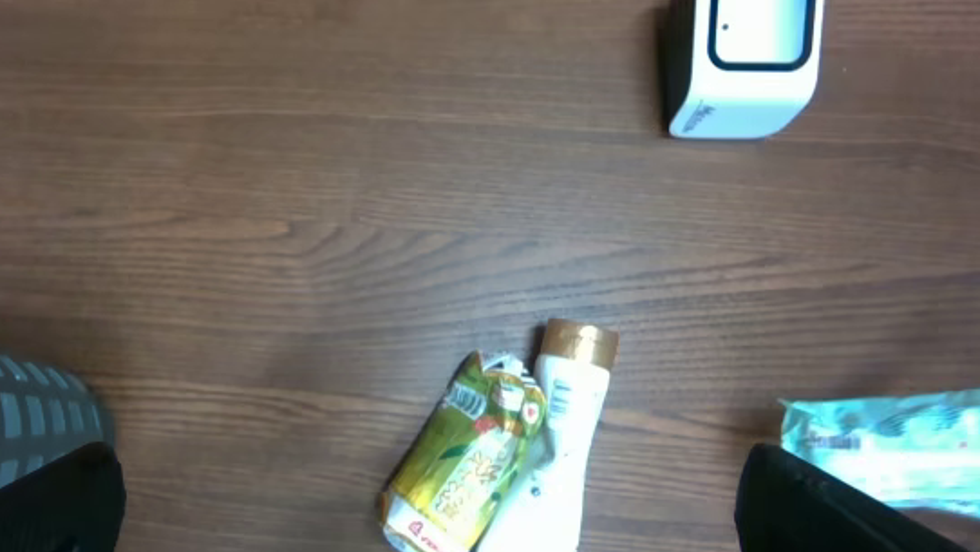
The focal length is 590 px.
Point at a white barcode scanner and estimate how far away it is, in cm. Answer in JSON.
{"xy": [745, 13], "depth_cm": 39.8}
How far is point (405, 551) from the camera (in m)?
0.361
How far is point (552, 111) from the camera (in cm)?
46.3
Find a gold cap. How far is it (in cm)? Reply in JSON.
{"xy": [575, 341], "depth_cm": 37.7}
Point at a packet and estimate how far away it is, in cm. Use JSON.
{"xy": [460, 467], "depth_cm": 36.3}
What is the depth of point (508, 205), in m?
0.446
